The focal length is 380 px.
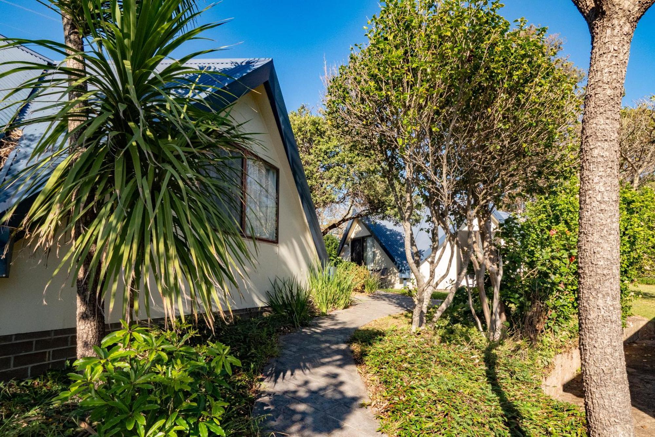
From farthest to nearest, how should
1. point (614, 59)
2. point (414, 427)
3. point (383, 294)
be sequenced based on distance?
point (383, 294), point (414, 427), point (614, 59)

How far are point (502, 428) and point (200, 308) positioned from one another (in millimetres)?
4095

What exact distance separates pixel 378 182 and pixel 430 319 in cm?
960

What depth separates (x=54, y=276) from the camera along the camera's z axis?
162 inches

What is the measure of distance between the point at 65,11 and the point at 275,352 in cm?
423

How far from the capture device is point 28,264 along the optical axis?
3.84 m

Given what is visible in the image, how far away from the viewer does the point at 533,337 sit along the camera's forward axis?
6.45 metres

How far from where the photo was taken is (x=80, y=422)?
2.68m

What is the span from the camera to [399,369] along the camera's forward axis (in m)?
4.63

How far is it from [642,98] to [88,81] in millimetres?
19981

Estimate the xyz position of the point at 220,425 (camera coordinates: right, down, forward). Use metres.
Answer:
(-0.93, 1.78, 3.28)

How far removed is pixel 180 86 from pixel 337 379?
3.61 metres

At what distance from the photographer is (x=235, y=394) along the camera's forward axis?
384 centimetres

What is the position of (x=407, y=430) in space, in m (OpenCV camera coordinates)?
(0.74, 1.96, 3.51)

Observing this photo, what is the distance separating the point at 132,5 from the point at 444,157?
4251 millimetres

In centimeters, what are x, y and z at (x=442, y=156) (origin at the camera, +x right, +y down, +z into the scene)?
(181, -98, 596)

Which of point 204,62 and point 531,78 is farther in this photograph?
point 204,62

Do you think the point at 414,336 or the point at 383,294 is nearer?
the point at 414,336

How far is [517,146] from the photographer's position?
5621 mm

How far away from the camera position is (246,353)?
4785 mm

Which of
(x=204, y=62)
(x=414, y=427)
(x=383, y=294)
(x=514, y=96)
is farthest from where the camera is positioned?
(x=383, y=294)

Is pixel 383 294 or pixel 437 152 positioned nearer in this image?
pixel 437 152

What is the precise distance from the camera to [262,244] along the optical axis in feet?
23.9
